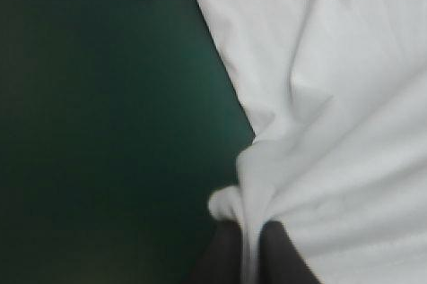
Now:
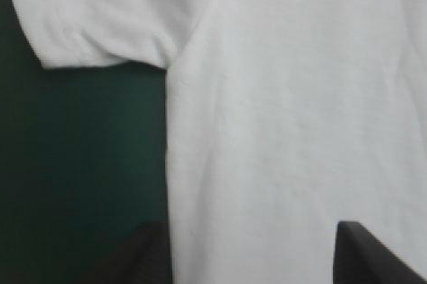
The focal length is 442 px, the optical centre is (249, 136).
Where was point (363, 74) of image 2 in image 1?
[303, 29]
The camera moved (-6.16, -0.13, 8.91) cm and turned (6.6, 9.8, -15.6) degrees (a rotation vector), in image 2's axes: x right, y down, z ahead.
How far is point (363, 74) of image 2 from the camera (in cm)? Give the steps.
Same point in image 1: (303, 29)
Lens distortion: small
Without the rotation = (303, 29) rotated by (-6.6, -9.8, 15.6) degrees = (247, 90)
Disparity in x = 247 - 363 = -116 px
Pixels from centre = 247 - 249 = -2 px
Depth = (focal length * move right - pixels from centre * move ahead) / disparity = (442 * (-6.16) - (-2) * 8.91) / (-116) = (-2722.72 - (-17.82)) / (-116) = -2704.9 / (-116) = 23.3 cm
